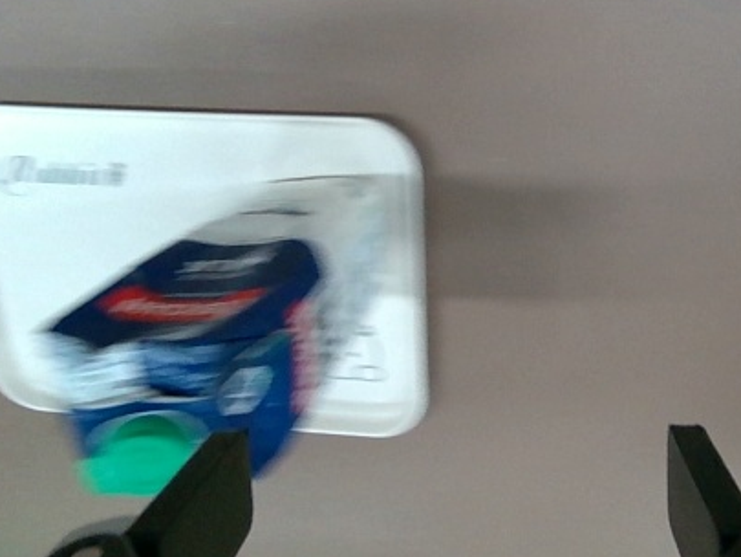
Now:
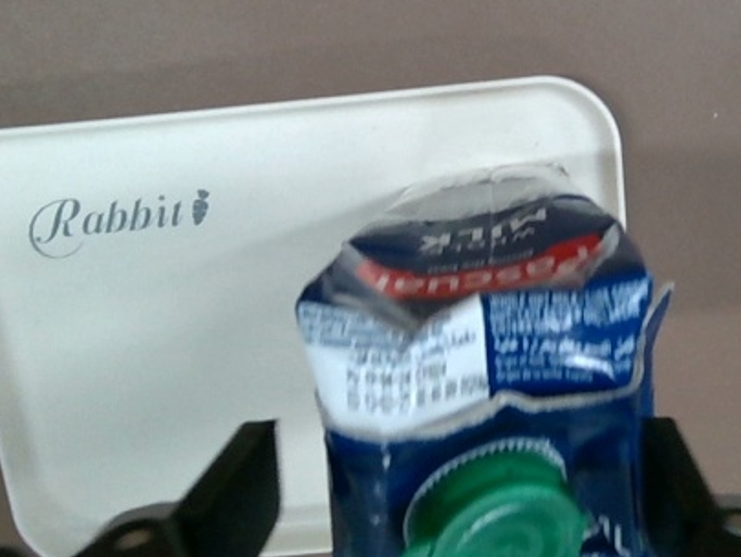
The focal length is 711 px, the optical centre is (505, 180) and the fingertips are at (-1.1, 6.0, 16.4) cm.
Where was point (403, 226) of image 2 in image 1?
[186, 245]
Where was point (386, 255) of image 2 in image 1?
[158, 275]
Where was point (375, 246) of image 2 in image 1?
[156, 265]
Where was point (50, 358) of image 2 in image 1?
[13, 263]
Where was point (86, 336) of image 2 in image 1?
[39, 252]
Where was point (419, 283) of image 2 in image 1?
[160, 305]
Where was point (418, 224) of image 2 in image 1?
[196, 246]
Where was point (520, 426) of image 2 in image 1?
[152, 405]
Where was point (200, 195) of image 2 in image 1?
[118, 166]
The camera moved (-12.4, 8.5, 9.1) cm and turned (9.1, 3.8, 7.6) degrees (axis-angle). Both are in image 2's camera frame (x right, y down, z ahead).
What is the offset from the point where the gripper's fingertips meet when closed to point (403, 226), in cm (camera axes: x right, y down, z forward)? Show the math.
Match in image 1: (186, 245)
Lens distortion: small
With the camera's turn undone = (186, 245) rotated by (-9.1, -3.8, -7.6) degrees = (136, 414)
Disparity in x = 136 - 403 = -267 px
Pixels from centre = 136 - 505 = -369 px
Depth = (focal length · move right - pixels from centre · move ahead) / disparity = (711 · (-12.4) - (-369) · 9.1) / (-267) = (-8816.4 - (-3357.9)) / (-267) = -5458.5 / (-267) = 20.4 cm
Right of the camera = (x - centre x) · depth / focal length = (403 - 505) · 20.4 / 711 = -2.9 cm
Down from the camera = (y - centre y) · depth / focal length = (226 - 180) · 20.4 / 711 = 1.3 cm
From the fingertips = (right, down, depth) - fingertips = (-2.9, 1.3, 20.4) - (-1.1, 6.0, 16.4) = (-1.8, -4.7, 4.0) cm
If I closed now, would that point be between the fingertips? no
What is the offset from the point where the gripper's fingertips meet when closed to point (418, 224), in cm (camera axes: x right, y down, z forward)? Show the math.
Match in image 1: (196, 246)
Lens distortion: small
With the camera's turn undone = (196, 246) rotated by (-9.1, -3.8, -7.6) degrees = (147, 413)
Disparity in x = 147 - 418 = -271 px
Pixels from centre = 147 - 505 = -358 px
Depth = (focal length · move right - pixels from centre · move ahead) / disparity = (711 · (-12.4) - (-358) · 9.1) / (-271) = (-8816.4 - (-3257.8)) / (-271) = -5558.6 / (-271) = 20.5 cm
Right of the camera = (x - centre x) · depth / focal length = (418 - 505) · 20.5 / 711 = -2.5 cm
Down from the camera = (y - centre y) · depth / focal length = (224 - 180) · 20.5 / 711 = 1.3 cm
From the fingertips = (right, down, depth) - fingertips = (-2.5, 1.3, 20.5) - (-1.1, 6.0, 16.4) = (-1.4, -4.7, 4.1) cm
If I closed now, would that point be between the fingertips? no
